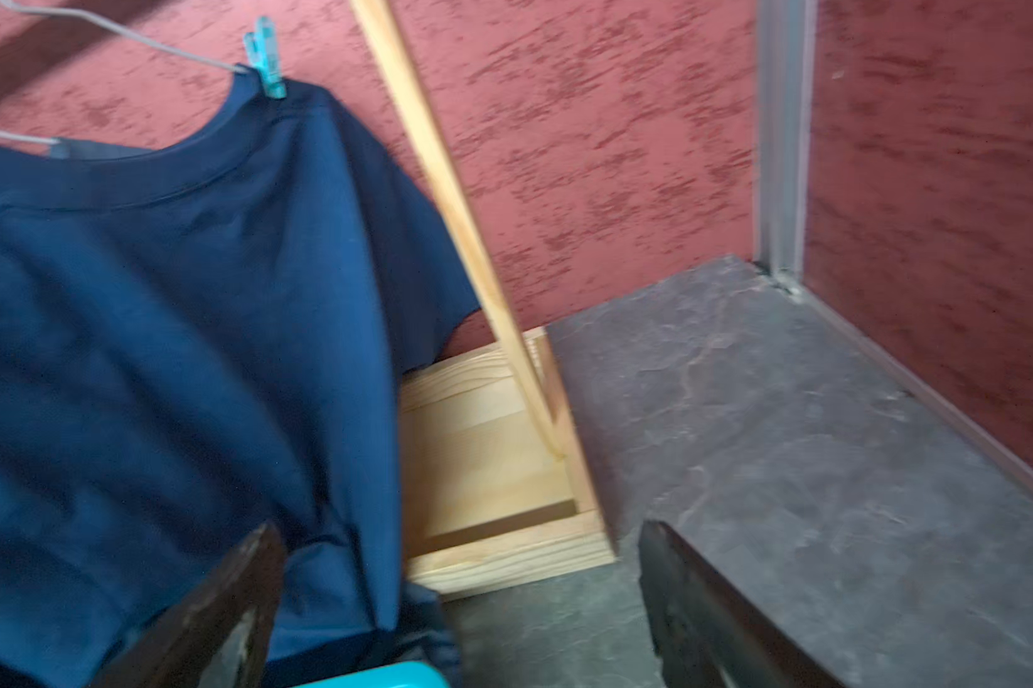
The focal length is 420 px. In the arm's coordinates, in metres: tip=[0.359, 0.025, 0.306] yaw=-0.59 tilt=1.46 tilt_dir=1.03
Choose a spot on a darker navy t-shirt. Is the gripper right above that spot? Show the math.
Darker navy t-shirt: at (142, 332)
Going straight down, the gripper lands: below the picture
Gap right in the picture ≈ -0.202 m
Gap up in the picture ≈ 0.157 m
Picture right, in the arm's axes = (cos(yaw), sin(yaw)) = (cos(-0.59), sin(-0.59)) = (0.831, -0.556)
Picture up, in the arm's axes = (-sin(yaw), cos(yaw)) = (0.556, 0.831)
Move = gap right · picture right + gap up · picture up = -0.202 · (0.831, -0.556) + 0.157 · (0.556, 0.831) = (-0.081, 0.243) m
Goal = tip + move = (0.359, 0.025) + (-0.081, 0.243) = (0.278, 0.268) m
Distance to move = √((-0.081)² + 0.243²) = 0.256 m
Lined up (within 0.02 m)? 0.256 ≥ 0.02, so no
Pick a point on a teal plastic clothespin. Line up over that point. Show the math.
Teal plastic clothespin: at (259, 42)
Going straight down, the gripper lands: below the picture
Gap right in the picture ≈ -0.110 m
Gap up in the picture ≈ 0.328 m
Picture right, in the arm's axes = (cos(yaw), sin(yaw)) = (cos(-0.59), sin(-0.59)) = (0.831, -0.556)
Picture up, in the arm's axes = (-sin(yaw), cos(yaw)) = (0.556, 0.831)
Move = gap right · picture right + gap up · picture up = -0.110 · (0.831, -0.556) + 0.328 · (0.556, 0.831) = (0.091, 0.334) m
Goal = tip + move = (0.359, 0.025) + (0.091, 0.334) = (0.450, 0.359) m
Distance to move = √(0.091² + 0.334²) = 0.346 m
Lined up before the move (within 0.02 m)? 0.346 ≥ 0.02, so no
